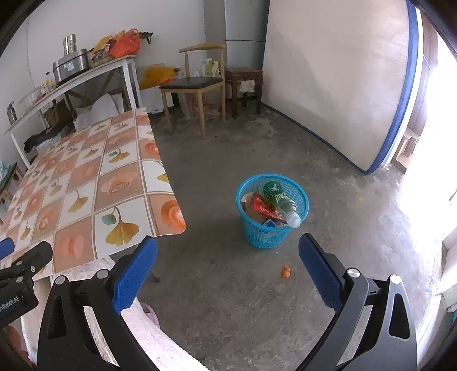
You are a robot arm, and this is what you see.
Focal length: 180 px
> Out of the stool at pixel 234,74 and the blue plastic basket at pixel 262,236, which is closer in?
Should be the blue plastic basket.
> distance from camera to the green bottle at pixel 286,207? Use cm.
Roughly 49.9 centimetres from the viewpoint.
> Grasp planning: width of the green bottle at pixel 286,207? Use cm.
It measures about 5.8 centimetres.
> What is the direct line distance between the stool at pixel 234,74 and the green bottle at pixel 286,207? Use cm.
Just about 125.9 centimetres.
